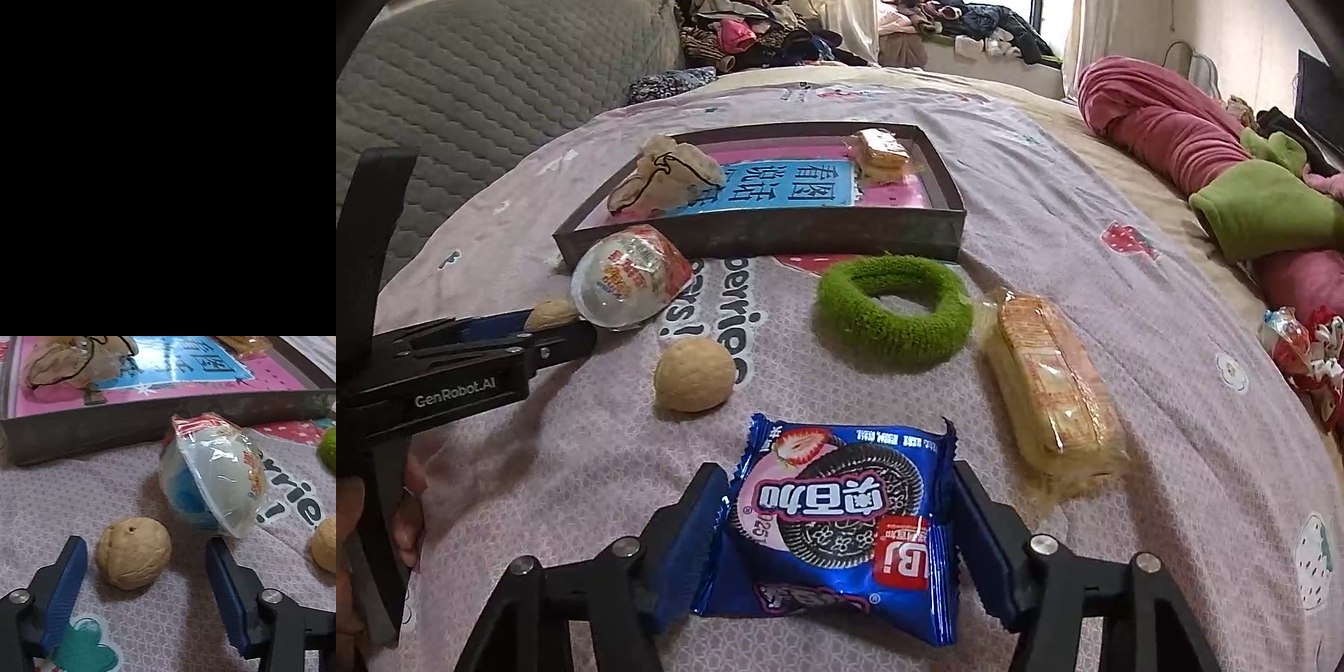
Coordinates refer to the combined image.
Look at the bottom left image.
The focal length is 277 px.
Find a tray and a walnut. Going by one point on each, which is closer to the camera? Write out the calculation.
Tray: at (153, 426), depth ~ 17.9 cm
Walnut: at (133, 552), depth ~ 10.5 cm
Comparison: 10.5 < 17.9
Closer to the camera: walnut
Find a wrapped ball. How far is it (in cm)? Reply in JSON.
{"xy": [213, 478], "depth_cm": 11.2}
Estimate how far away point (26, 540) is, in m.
0.12
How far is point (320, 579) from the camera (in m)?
0.12
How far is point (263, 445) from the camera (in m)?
0.20
